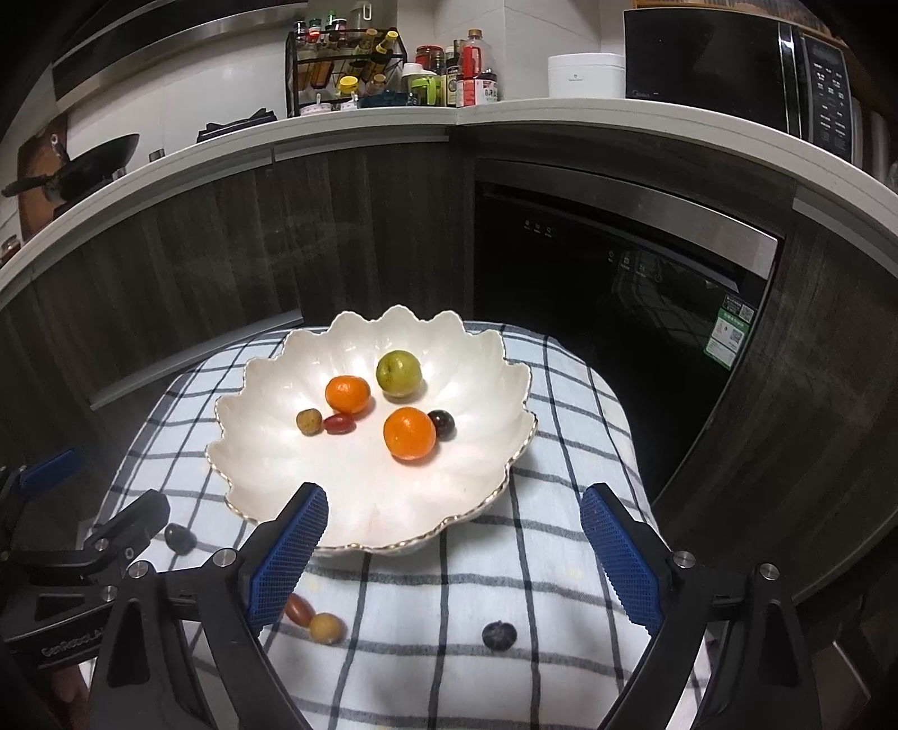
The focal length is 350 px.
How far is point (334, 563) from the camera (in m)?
0.230
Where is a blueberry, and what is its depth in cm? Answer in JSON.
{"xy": [500, 634], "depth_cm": 17.7}
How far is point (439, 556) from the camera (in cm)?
23.6
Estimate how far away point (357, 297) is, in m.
0.721
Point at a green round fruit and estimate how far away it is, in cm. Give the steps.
Position in the image: (400, 376)
Opposite edges: (399, 350), (399, 397)
Apparent span = 397 - 350 = 47 px
Real span ≈ 4.7 cm
Distance from the camera = focal length * real span / apparent span = 350 * 4.7 / 47 = 35.0 cm
